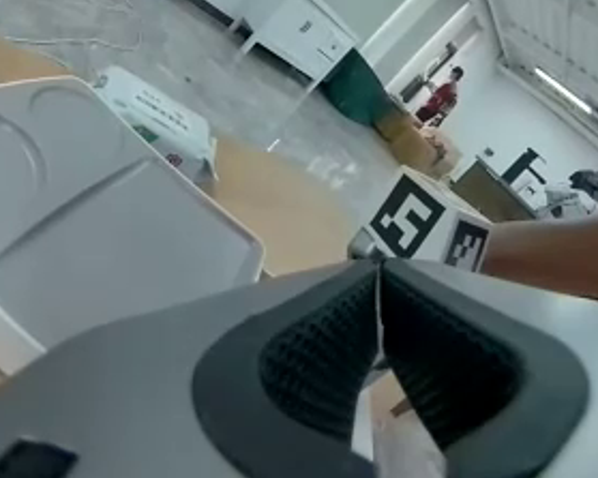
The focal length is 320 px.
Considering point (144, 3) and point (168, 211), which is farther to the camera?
point (144, 3)

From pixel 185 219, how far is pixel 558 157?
524.6 cm

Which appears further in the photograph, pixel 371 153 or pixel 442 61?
pixel 442 61

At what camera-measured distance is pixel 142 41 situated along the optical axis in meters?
1.489

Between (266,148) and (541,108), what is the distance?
448.9cm

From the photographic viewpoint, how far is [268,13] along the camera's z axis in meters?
2.381

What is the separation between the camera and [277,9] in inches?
91.24

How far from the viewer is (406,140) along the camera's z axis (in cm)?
412.4

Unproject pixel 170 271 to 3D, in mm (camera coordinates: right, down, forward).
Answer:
(-97, 28, 260)

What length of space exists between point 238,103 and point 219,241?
1.818m

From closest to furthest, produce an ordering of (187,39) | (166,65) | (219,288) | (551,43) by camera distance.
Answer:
1. (219,288)
2. (166,65)
3. (187,39)
4. (551,43)

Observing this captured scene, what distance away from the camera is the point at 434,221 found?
0.217m

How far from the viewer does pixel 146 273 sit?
0.244 metres

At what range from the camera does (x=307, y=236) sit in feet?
1.926

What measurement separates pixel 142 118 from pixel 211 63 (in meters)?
1.925

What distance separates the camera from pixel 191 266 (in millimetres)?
278

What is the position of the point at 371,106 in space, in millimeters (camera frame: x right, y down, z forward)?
(906, -1671, 3798)

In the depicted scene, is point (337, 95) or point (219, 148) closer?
point (219, 148)

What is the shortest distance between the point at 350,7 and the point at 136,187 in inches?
153.73

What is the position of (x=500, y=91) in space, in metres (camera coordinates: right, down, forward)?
(3.191, -2.169, 4.031)

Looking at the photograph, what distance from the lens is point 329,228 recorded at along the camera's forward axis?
663 millimetres

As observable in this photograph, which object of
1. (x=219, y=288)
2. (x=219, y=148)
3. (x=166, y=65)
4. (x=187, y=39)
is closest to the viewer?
(x=219, y=288)

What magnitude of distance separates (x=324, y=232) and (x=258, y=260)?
12.71 inches
